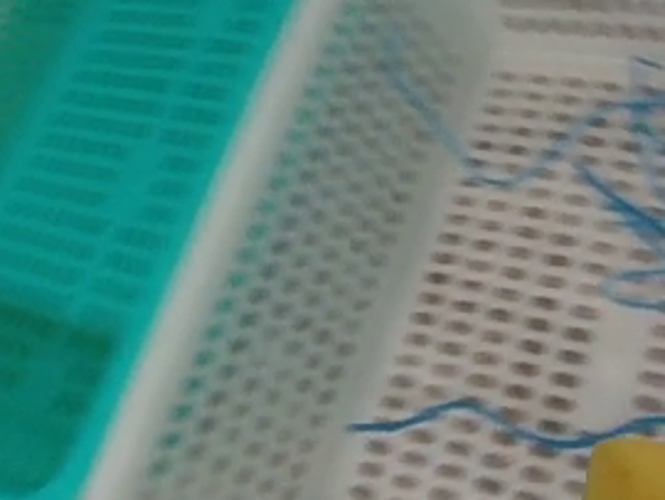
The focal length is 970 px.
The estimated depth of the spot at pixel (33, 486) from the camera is 36.6 cm.
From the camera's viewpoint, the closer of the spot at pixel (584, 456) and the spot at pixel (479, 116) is the spot at pixel (584, 456).
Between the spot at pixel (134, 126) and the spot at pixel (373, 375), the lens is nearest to the spot at pixel (373, 375).
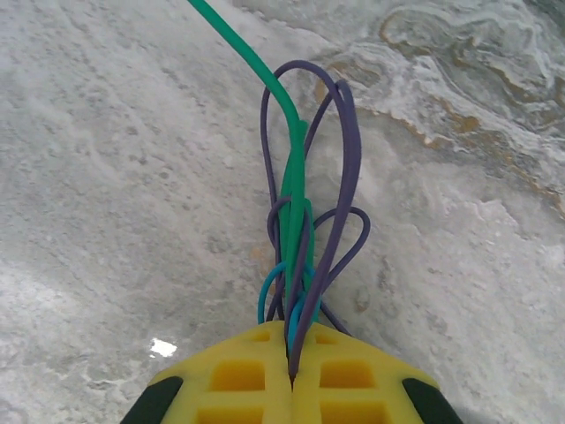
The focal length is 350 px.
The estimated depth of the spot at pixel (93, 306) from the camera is 11.0 cm.
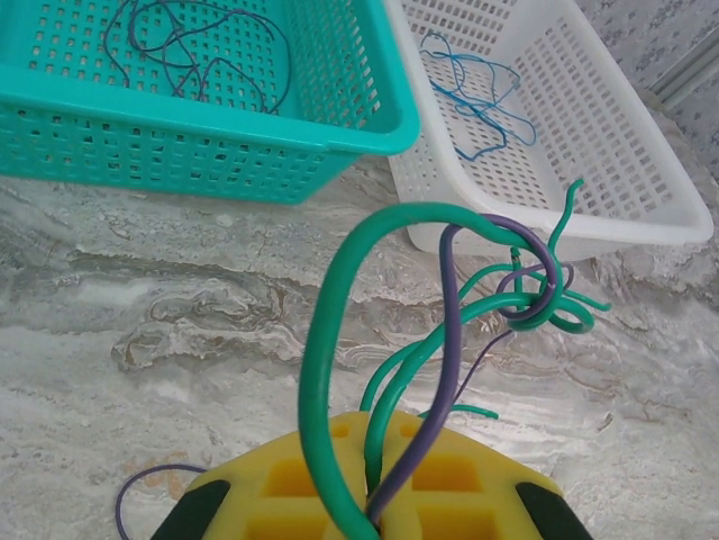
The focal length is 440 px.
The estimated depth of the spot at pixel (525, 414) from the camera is 31.5 cm.
